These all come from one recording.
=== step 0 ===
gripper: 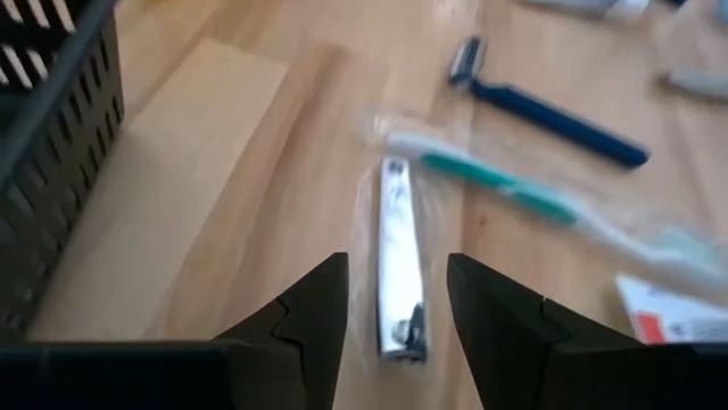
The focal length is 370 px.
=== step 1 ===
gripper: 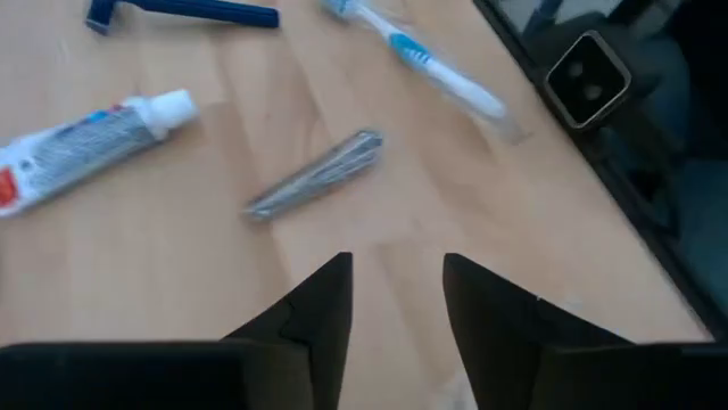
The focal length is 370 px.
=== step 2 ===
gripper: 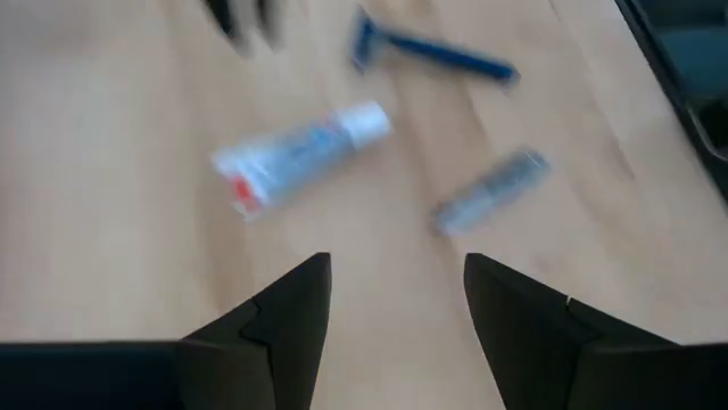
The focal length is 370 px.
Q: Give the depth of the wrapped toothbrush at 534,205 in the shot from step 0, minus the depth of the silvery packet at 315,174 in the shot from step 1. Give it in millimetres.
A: -32 mm.
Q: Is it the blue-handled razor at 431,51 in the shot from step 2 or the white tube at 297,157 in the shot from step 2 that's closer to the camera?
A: The white tube.
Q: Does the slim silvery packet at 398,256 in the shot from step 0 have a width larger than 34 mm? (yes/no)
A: No.
